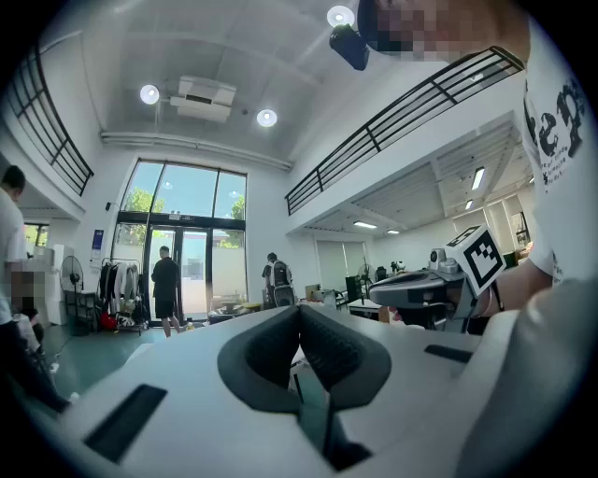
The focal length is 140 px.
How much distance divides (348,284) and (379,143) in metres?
5.40

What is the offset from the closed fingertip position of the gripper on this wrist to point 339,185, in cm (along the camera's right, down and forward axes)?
(101.1, -138.0, 328.8)

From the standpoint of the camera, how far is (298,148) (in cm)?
497.8

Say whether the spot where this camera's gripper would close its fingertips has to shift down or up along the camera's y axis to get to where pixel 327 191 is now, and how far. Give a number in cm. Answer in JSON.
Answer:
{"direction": "up", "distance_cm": 130.5}

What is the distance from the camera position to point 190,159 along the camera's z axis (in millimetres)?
3818

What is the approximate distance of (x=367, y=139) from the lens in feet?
9.23

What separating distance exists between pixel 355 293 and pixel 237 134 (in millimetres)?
8081

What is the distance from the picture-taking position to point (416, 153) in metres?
1.89

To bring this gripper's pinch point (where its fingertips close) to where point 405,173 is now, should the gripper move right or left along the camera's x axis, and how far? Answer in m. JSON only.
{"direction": "right", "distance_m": 2.063}

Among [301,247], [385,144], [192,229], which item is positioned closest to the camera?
[385,144]

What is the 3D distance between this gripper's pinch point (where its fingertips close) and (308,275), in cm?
546.6

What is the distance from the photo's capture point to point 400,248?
6623 millimetres

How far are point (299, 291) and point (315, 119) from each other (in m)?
6.25

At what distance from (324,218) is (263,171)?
10.236 feet

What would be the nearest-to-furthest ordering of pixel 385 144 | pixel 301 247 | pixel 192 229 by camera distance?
1. pixel 385 144
2. pixel 192 229
3. pixel 301 247

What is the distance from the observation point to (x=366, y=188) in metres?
2.80

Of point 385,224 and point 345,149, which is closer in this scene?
point 345,149

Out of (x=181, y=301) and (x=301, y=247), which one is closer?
(x=181, y=301)

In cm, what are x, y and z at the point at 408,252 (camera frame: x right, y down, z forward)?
(565.1, 79.4, 622.7)

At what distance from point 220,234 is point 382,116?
5569mm

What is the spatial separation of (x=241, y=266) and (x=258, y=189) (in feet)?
9.42

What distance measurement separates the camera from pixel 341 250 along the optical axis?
6.82 meters

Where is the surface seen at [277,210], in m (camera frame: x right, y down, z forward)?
(-0.824, -1.025, 5.290)

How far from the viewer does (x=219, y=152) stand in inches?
171.06

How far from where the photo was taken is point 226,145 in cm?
416.9

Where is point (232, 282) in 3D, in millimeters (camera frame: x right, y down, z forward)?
(-2080, 1400, 4009)

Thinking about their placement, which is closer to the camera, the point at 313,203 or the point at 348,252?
the point at 313,203
